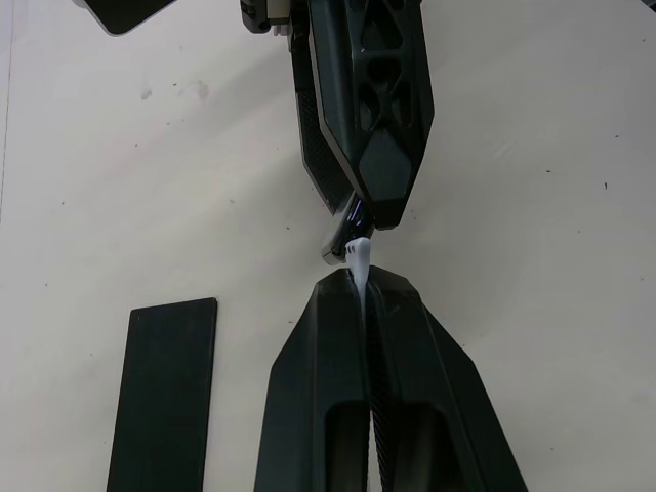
At what distance from the camera does point (193, 126) appear?
=> I'd say 26.9 centimetres.
How far from point (451, 384) is point (294, 349)?
=> Looks like 2.6 centimetres.
How far does point (162, 443) lie from the point of view of this shot?
=> Estimated at 18.6 centimetres.
Is point (451, 384) less than 10 centimetres away from where the picture was taken?
=> Yes.
What's the depth of point (140, 290) in this frame?
=> About 23.5 centimetres from the camera.
